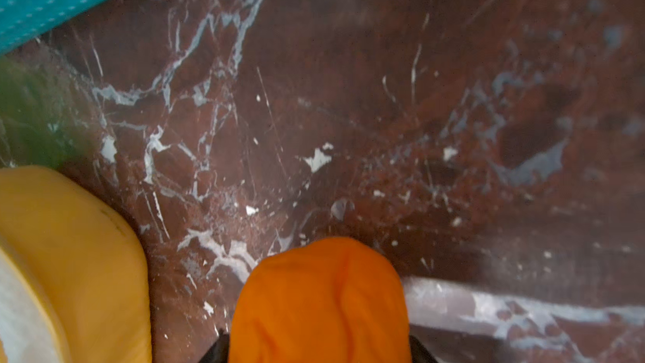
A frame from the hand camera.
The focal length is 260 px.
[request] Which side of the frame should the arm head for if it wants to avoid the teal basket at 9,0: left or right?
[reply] right
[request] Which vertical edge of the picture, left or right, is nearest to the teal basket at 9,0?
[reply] left
